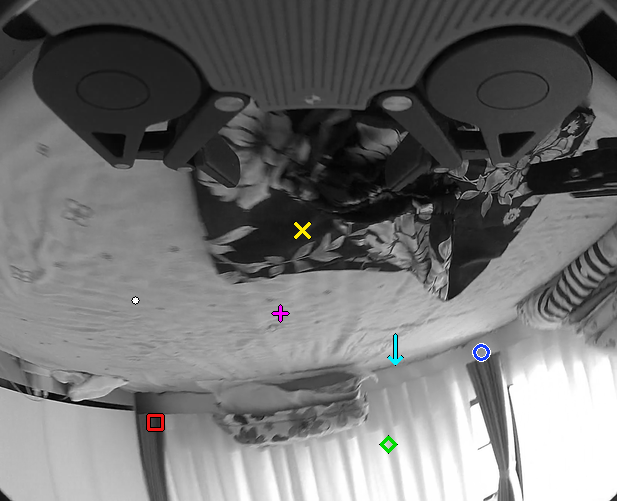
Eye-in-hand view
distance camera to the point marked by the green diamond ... 143 cm
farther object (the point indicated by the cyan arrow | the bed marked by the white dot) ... The point indicated by the cyan arrow
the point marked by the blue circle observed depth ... 167 cm
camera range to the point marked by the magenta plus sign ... 47 cm
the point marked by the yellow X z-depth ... 24 cm
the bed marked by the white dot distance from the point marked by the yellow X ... 27 cm
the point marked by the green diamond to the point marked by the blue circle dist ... 88 cm
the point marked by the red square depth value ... 139 cm
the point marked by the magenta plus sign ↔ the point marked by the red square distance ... 162 cm
